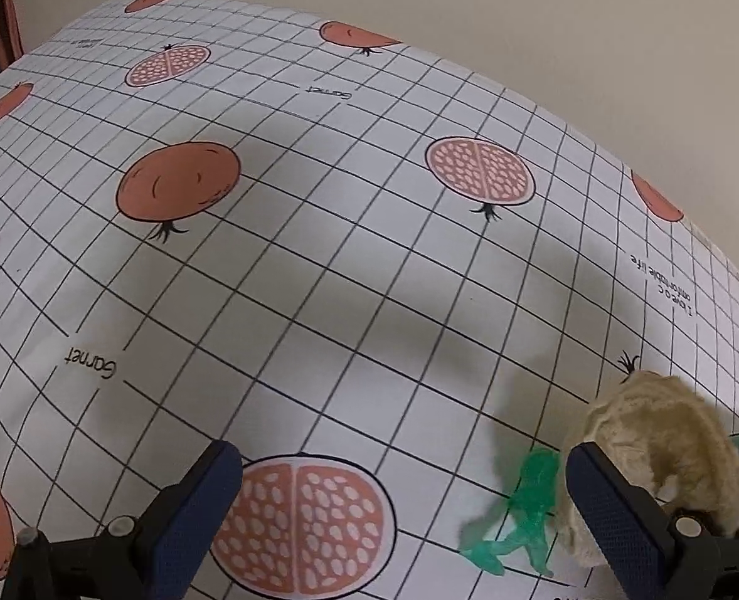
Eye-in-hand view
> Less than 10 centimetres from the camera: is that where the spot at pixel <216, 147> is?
No
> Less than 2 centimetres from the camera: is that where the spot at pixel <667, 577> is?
No
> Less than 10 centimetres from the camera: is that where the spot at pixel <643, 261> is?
No
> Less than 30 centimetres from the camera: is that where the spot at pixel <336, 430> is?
Yes
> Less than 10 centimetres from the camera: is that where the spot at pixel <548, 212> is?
No
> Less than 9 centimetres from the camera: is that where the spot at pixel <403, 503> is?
No
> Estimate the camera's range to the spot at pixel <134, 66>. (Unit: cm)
~23.3 centimetres
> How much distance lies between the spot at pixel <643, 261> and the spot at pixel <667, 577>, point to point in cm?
~23.3 centimetres
